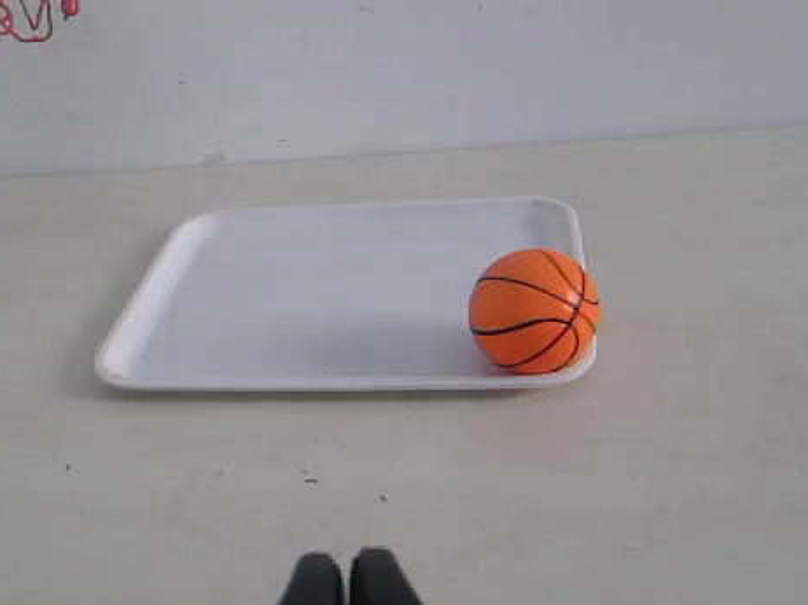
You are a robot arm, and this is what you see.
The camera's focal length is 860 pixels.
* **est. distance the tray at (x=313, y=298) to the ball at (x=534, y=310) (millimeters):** 159
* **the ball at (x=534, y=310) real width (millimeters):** 58
